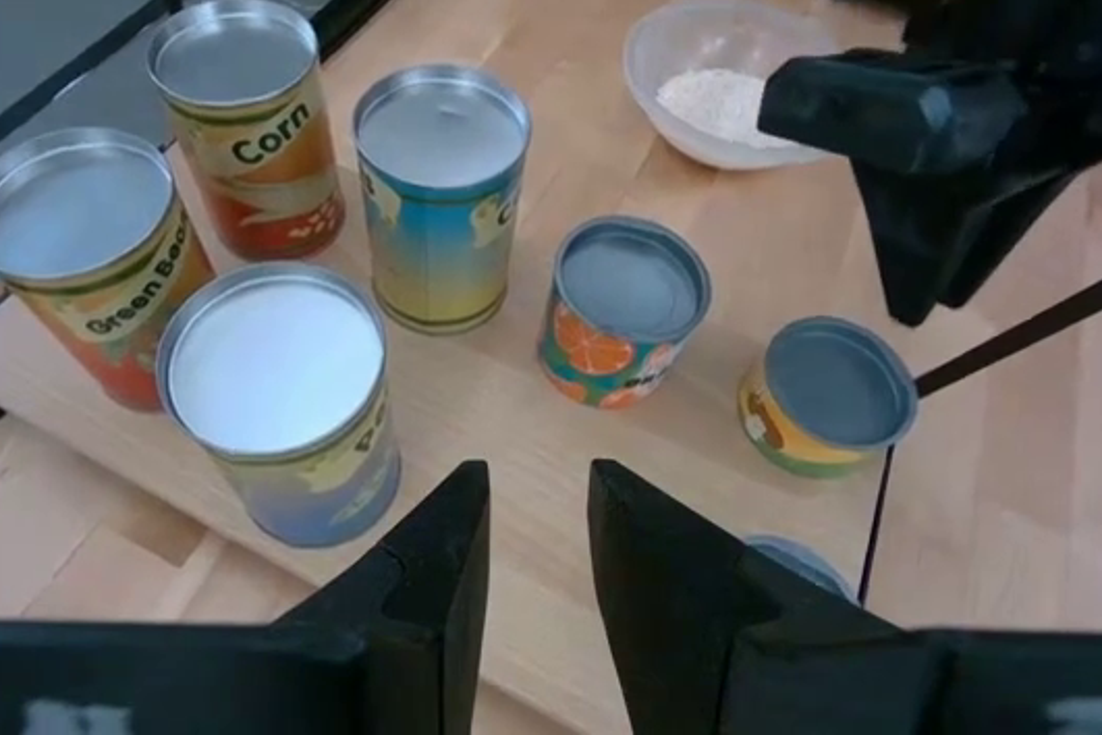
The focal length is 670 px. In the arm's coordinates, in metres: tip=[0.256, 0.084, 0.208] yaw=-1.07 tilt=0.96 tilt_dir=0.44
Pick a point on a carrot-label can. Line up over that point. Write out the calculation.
Carrot-label can: at (829, 399)
Spot straight below the gripper: (457, 700)
Offset right in the image ≈ 0.155 m
Offset up in the image ≈ 0.106 m
Image right, in the arm's axes = (cos(yaw), sin(yaw)) = (cos(-1.07), sin(-1.07)) = (0.480, -0.877)
Image up, in the arm's axes = (-sin(yaw), cos(yaw)) = (0.877, 0.480)
Move = offset right * image right + offset up * image up = 0.155 * (0.480, -0.877) + 0.106 * (0.877, 0.480) = (0.167, -0.085) m
Goal = tip + move = (0.256, 0.084) + (0.167, -0.085) = (0.423, -0.001) m
Distance to move = sqrt(0.167^2 + (-0.085)^2) = 0.187 m
Lined up before the move (within 0.02 m)? 0.187 >= 0.02, so no
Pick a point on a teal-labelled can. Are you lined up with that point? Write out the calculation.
Teal-labelled can: at (629, 295)
Spot straight below the gripper: (457, 700)
Offset right in the image ≈ 0.065 m
Offset up in the image ≈ 0.139 m
Image right, in the arm's axes = (cos(yaw), sin(yaw)) = (cos(-1.07), sin(-1.07)) = (0.480, -0.877)
Image up, in the arm's axes = (-sin(yaw), cos(yaw)) = (0.877, 0.480)
Move = offset right * image right + offset up * image up = 0.065 * (0.480, -0.877) + 0.139 * (0.877, 0.480) = (0.153, 0.010) m
Goal = tip + move = (0.256, 0.084) + (0.153, 0.010) = (0.409, 0.094) m
Distance to move = sqrt(0.153^2 + 0.010^2) = 0.153 m
Lined up (within 0.02 m)? 0.153 >= 0.02, so no
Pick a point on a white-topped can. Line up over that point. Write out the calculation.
White-topped can: at (270, 351)
Spot straight below the gripper: (457, 700)
Offset right in the image ≈ -0.066 m
Offset up in the image ≈ 0.075 m
Image right, in the arm's axes = (cos(yaw), sin(yaw)) = (cos(-1.07), sin(-1.07)) = (0.480, -0.877)
Image up, in the arm's axes = (-sin(yaw), cos(yaw)) = (0.877, 0.480)
Move = offset right * image right + offset up * image up = -0.066 * (0.480, -0.877) + 0.075 * (0.877, 0.480) = (0.034, 0.094) m
Goal = tip + move = (0.256, 0.084) + (0.034, 0.094) = (0.290, 0.178) m
Distance to move = sqrt(0.034^2 + 0.094^2) = 0.100 m
Lined up before the move (within 0.02 m)? 0.100 >= 0.02, so no
